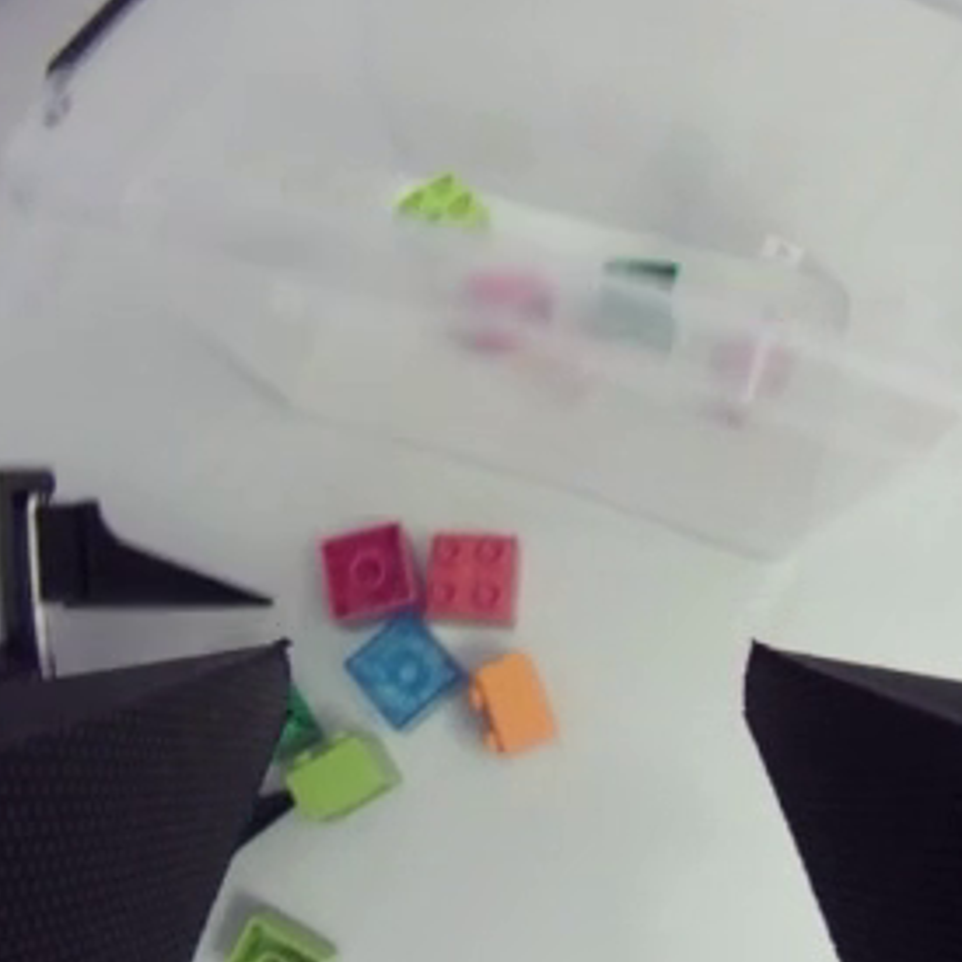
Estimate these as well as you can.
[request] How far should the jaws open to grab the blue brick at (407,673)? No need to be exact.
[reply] 30 mm
